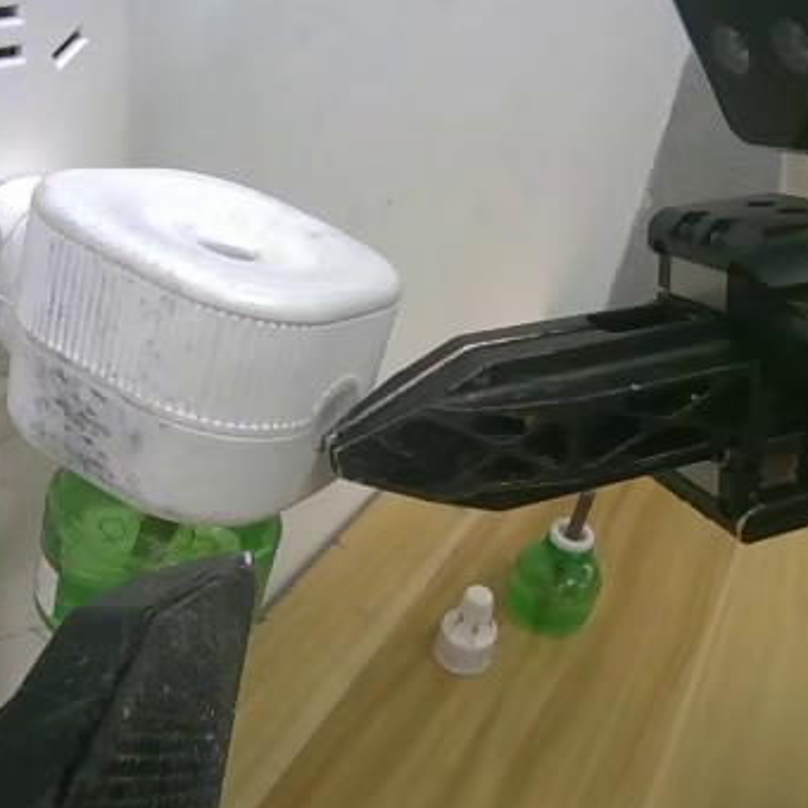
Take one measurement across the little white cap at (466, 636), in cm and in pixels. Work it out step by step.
True size ≈ 4.1 cm
Endpoints: (458, 672), (480, 585)
Size in the image = √((480 − 458)² + (672 − 585)²) = 90 px
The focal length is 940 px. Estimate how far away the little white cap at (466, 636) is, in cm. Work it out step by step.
Distance = focal length × true size / size in the image = 940 × 4.1 / 90 = 42.8 cm
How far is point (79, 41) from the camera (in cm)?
16.1
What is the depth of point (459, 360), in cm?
14.5
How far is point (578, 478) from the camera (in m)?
0.15
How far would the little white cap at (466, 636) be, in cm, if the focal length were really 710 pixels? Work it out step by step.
Distance = focal length × true size / size in the image = 710 × 4.1 / 90 = 32.3 cm
